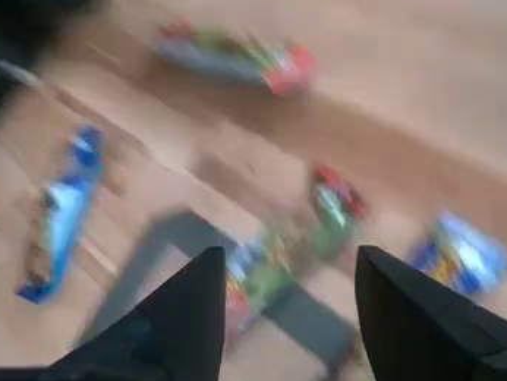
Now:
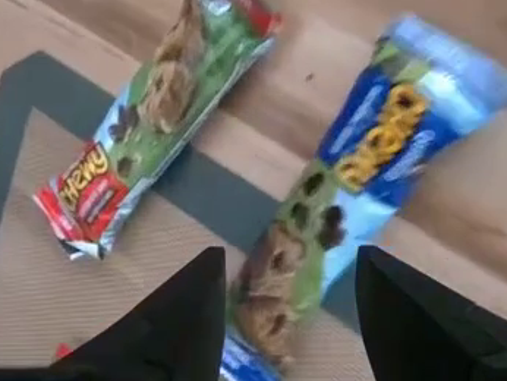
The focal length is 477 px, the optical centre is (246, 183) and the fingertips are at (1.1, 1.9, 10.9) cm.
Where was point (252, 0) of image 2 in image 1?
[352, 194]
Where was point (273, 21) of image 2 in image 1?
[362, 207]
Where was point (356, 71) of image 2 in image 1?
[411, 241]
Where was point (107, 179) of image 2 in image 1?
[237, 301]
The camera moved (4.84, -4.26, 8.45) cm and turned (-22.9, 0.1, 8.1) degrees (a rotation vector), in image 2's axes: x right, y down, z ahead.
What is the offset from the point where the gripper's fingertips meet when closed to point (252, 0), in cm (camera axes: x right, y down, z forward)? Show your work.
Match in image 1: (352, 194)
Lens distortion: small
With the camera's turn undone = (352, 194) rotated by (22.9, -0.1, -8.1) degrees = (346, -22)
Shift in x = 346 - 252 = 94 px
Pixels from centre = 346 - 246 = 100 px
Depth = (focal length · move right - pixels from centre · move ahead) / shift = (477 · 4.84 - 100 · 8.45) / 94 = (2308.68 - 845) / 94 = 1463.68 / 94 = 15.6 cm
Right of the camera = (x - centre x) · depth / focal length = (252 - 246) · 15.6 / 477 = 0.2 cm
Down from the camera = (y - centre y) · depth / focal length = (0 - 183) · 15.6 / 477 = -6.0 cm
Offset = (right, down, depth) - fingertips = (0.2, -6.0, 15.6) - (1.1, 1.9, 10.9) = (-0.9, -7.9, 4.7) cm
Is that point where the fingertips would close? no
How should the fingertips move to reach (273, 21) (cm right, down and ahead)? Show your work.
Match in image 1: (362, 207)
Lens distortion: small
With the camera's turn undone = (362, 207) rotated by (22.9, -0.1, -8.1) degrees = (357, -9)
Shift in x = 357 - 273 = 84 px
Pixels from centre = 357 - 246 = 111 px
Depth = (focal length · move right - pixels from centre · move ahead) / shift = (477 · 4.84 - 111 · 8.45) / 84 = (2308.68 - 937.95) / 84 = 1370.73 / 84 = 16.3 cm
Right of the camera = (x - centre x) · depth / focal length = (273 - 246) · 16.3 / 477 = 0.9 cm
Down from the camera = (y - centre y) · depth / focal length = (21 - 183) · 16.3 / 477 = -5.5 cm
Offset = (right, down, depth) - fingertips = (0.9, -5.5, 16.3) - (1.1, 1.9, 10.9) = (-0.2, -7.4, 5.4) cm
Is that point where the fingertips would close? no
